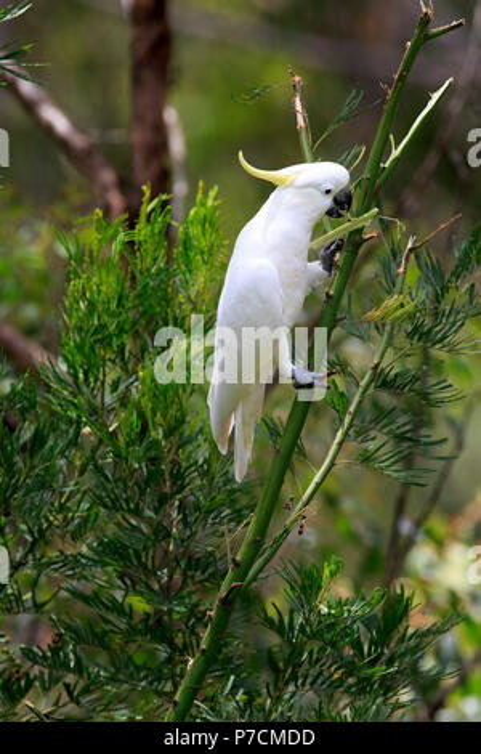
how far away is the green stem located at <297, 413> from the point at <310, 594>
A. 0.14 m
B. 0.26 m
B.
I'd like the distance from the camera to the green stem located at <297, 413>.
A. 3.13 m
B. 1.88 m
B.
Q: distance between the point at <180, 520> and the point at <244, 411>?
A. 0.53 m
B. 0.18 m
C. 0.37 m
D. 0.26 m
B.
Is the point at <117, 342> less than 1 m from the camera?
A. No
B. Yes
A.
How far back from the lens is the point at <244, 411>?
A. 3.63 m
B. 2.06 m
B.
The point at <180, 520> closer than 3 m to the lens?
A. No
B. Yes
B.
